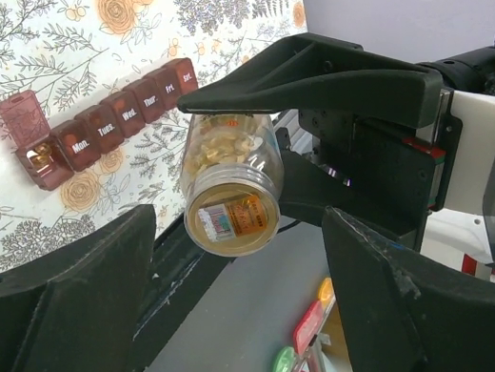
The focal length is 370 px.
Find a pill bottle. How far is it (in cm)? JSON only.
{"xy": [231, 180], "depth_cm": 14.5}
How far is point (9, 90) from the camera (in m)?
0.285
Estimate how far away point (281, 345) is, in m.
0.750
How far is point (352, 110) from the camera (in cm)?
16.6
